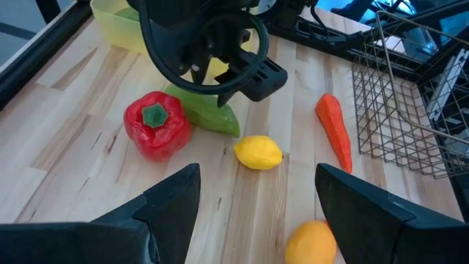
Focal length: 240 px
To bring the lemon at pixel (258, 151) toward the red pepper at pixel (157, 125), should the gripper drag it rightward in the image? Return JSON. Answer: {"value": "no"}
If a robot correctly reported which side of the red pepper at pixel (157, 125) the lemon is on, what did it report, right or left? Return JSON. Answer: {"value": "right"}
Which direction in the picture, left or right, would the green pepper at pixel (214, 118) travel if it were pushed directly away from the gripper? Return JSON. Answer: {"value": "left"}
